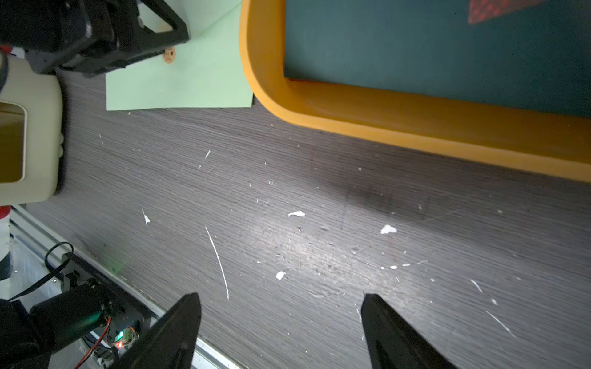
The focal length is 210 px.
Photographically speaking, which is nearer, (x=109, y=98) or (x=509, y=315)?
(x=509, y=315)

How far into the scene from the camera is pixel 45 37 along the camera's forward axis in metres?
0.13

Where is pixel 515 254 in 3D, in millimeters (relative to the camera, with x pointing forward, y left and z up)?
(135, -149, -42)

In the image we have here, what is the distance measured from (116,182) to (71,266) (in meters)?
0.18

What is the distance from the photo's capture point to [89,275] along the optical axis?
319mm

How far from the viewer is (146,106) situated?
251 millimetres

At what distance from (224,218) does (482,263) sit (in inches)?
8.61

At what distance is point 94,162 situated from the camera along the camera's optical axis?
303mm

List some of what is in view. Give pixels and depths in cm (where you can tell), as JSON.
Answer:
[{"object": "dark green envelope", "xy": [416, 48], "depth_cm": 11.6}, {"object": "storage box", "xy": [383, 128]}]

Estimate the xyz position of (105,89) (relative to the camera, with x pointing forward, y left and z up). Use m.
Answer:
(0.278, 0.244, 0.120)

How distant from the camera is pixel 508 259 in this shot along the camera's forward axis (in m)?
0.14

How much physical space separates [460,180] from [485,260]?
0.05 metres

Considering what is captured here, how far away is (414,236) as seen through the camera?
6.16 inches

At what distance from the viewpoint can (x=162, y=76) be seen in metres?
0.23

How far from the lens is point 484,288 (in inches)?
5.63

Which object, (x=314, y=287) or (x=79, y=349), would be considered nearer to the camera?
(x=314, y=287)

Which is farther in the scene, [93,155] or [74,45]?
[93,155]

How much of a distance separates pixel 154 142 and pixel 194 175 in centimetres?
7.3
